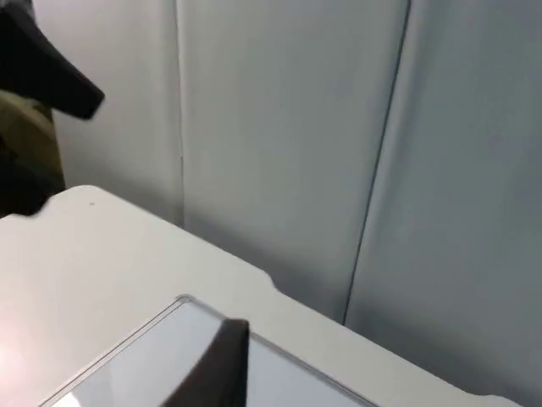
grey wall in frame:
Yes
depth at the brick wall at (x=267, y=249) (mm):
Not visible
